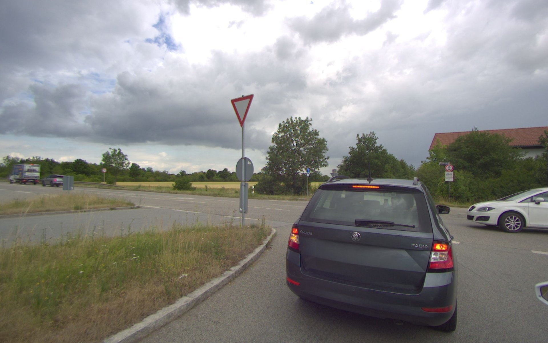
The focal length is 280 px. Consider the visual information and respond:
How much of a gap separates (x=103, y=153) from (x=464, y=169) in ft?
169

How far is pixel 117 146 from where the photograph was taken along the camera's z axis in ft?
162

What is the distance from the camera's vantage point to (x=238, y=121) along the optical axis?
7076 mm

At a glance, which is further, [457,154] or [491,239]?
[457,154]

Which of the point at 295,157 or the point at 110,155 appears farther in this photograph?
the point at 110,155

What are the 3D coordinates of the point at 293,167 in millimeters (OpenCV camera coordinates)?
(1808, -550, 29100)

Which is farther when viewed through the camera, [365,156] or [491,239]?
[365,156]

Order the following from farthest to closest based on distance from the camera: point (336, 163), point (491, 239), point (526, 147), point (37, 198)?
point (336, 163) → point (526, 147) → point (37, 198) → point (491, 239)

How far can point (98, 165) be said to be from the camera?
4908cm

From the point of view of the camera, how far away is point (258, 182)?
33.3 meters

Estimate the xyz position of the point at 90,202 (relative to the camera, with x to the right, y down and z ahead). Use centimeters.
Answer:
(-779, 115, 1178)

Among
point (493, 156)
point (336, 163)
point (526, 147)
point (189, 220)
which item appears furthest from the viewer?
point (336, 163)

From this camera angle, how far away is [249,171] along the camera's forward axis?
6962 mm

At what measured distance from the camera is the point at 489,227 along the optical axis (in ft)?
29.8

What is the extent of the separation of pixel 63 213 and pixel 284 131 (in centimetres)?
2298

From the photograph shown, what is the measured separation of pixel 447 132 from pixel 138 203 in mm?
49423

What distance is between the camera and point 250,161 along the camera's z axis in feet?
23.1

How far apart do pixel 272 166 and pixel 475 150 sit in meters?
21.3

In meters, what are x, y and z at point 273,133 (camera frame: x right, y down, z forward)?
(-0.26, -4.34, 31.80)

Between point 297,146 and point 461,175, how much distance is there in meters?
15.8

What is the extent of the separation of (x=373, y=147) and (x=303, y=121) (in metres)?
16.3

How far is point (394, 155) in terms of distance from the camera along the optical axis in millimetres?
65018

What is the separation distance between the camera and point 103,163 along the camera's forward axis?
47.3 meters
